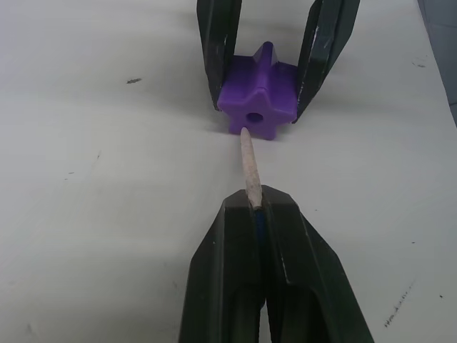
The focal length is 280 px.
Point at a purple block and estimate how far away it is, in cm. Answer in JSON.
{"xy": [258, 98], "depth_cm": 10.8}
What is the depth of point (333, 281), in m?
0.059
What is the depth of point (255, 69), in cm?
11.5
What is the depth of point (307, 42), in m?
0.111
